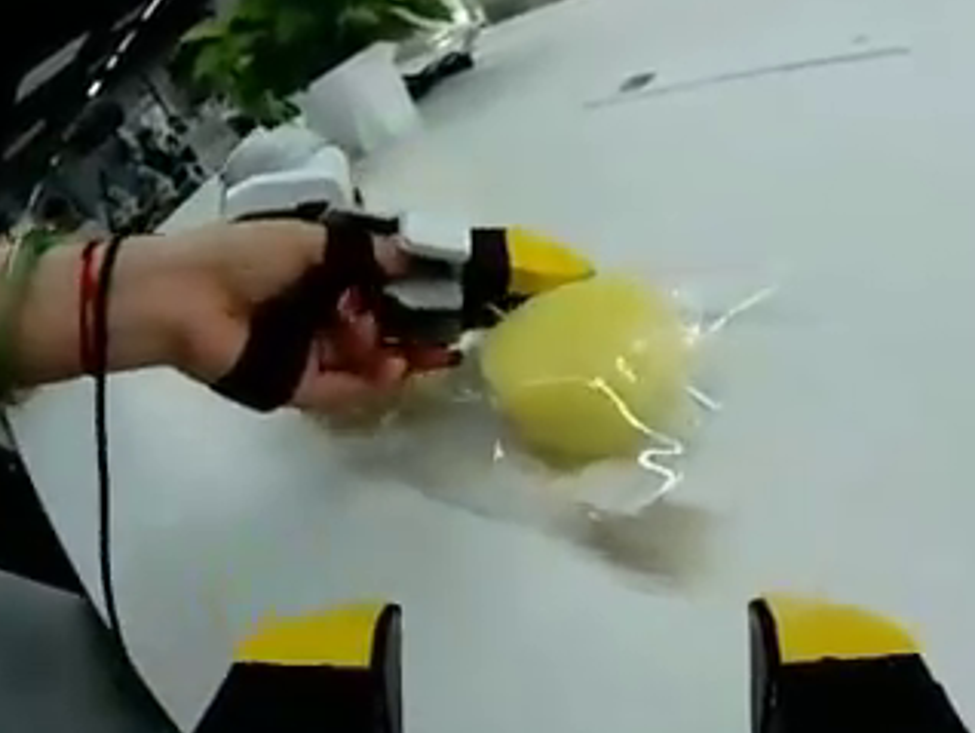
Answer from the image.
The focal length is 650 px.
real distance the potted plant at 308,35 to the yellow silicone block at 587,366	27.6 inches.
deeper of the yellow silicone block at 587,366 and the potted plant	The potted plant.
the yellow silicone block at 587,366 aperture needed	3.1 inches.
